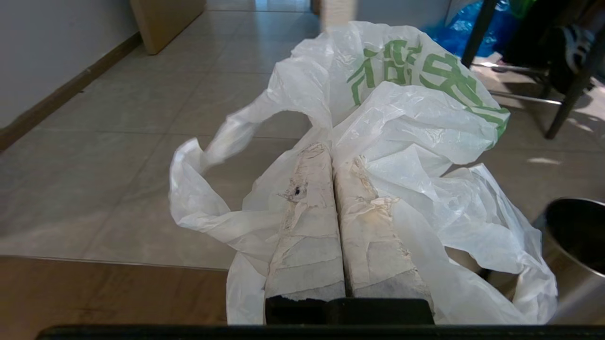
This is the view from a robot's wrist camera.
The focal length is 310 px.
pixel (45, 305) compared to pixel (228, 33), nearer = pixel (45, 305)
pixel (101, 218) compared to pixel (27, 85), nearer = pixel (101, 218)
pixel (102, 226) compared to pixel (55, 111), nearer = pixel (102, 226)
pixel (185, 38) depth value (m) = 2.2
pixel (27, 85) → pixel (102, 226) length (m) = 0.9
